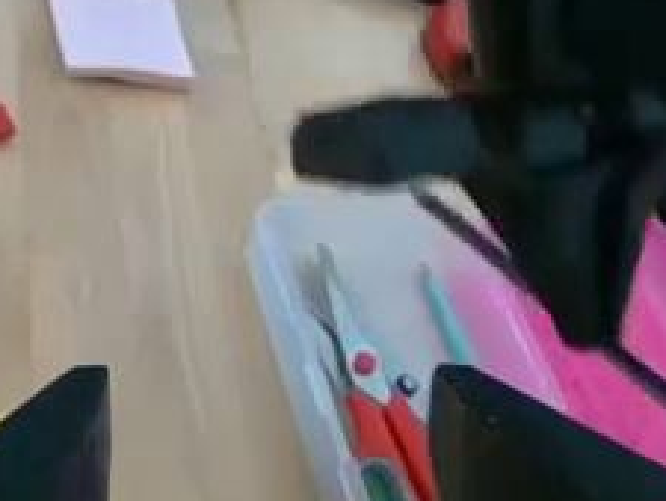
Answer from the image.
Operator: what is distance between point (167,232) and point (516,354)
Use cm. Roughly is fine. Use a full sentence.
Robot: The straight-line distance between point (167,232) and point (516,354) is 18cm.
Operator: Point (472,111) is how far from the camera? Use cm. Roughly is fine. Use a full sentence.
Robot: Point (472,111) sits 29cm from the camera.
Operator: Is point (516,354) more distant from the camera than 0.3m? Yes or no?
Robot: Yes
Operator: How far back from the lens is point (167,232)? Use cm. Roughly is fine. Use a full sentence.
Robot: The range from the camera to point (167,232) is 46cm.
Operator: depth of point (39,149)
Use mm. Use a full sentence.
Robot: The distance from the camera to point (39,149) is 452mm.
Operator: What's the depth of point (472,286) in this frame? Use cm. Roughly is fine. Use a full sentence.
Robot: From the viewpoint of this photo, point (472,286) is 51cm away.
